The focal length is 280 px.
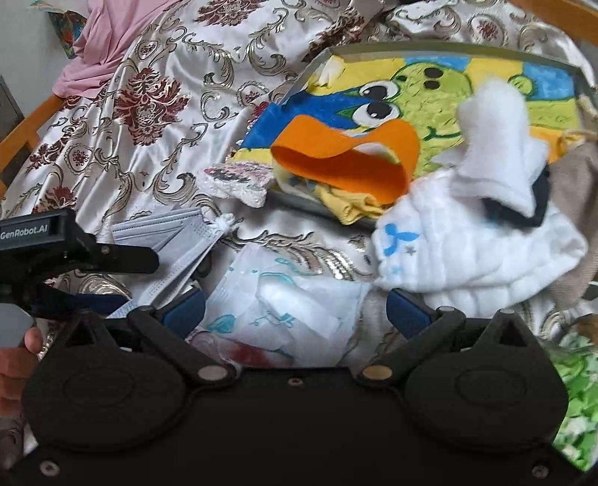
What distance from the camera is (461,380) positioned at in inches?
1.94

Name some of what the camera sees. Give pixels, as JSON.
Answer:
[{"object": "white quilted cloth", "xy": [467, 254]}, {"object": "crinkly plastic packet", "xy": [284, 310]}, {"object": "pink garment", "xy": [101, 49]}]

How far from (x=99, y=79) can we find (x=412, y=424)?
930 millimetres

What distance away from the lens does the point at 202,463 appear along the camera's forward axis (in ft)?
0.11

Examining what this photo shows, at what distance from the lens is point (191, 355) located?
64 mm

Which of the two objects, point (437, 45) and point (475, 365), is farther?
point (437, 45)

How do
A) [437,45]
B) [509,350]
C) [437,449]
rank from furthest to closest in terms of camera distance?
[437,45]
[509,350]
[437,449]

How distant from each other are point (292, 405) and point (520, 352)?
0.06m

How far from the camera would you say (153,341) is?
6.7 cm

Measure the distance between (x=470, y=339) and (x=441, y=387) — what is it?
0.04m

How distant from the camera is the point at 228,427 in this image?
43 millimetres

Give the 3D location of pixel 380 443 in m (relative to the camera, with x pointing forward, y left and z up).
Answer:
(0.039, -0.014, -0.037)

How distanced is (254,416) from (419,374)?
3.7 cm

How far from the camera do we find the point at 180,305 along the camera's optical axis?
106 millimetres

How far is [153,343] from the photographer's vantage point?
6.7cm

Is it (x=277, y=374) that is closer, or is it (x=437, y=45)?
(x=277, y=374)

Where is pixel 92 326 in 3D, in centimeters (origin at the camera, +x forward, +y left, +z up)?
(6.8, 6.8, -2.9)

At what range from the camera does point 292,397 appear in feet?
0.17
